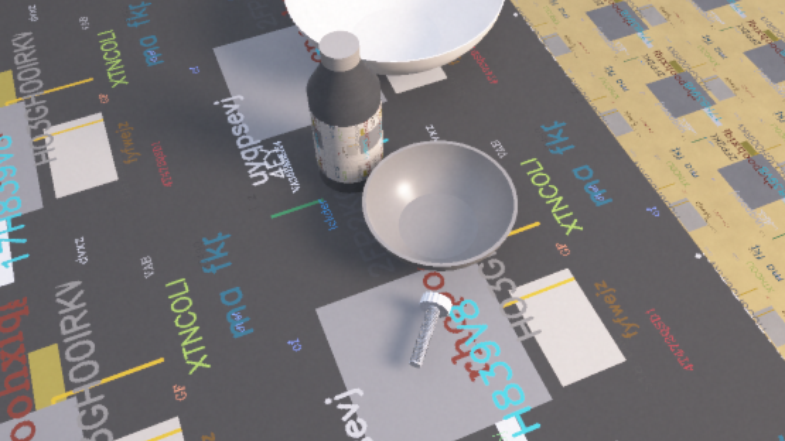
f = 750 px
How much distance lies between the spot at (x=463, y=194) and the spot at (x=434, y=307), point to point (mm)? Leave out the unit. 118
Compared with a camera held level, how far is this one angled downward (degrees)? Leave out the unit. 56
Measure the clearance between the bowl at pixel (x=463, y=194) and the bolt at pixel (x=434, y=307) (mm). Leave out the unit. 17
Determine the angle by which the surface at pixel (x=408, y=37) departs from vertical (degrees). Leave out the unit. 90
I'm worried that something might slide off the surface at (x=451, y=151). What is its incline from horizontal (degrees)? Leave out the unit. 70
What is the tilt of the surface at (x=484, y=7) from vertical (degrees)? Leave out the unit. 39
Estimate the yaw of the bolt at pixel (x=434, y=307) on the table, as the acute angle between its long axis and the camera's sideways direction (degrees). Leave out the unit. 72
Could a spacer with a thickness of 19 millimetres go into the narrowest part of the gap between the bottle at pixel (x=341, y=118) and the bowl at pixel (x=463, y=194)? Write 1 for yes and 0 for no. 0
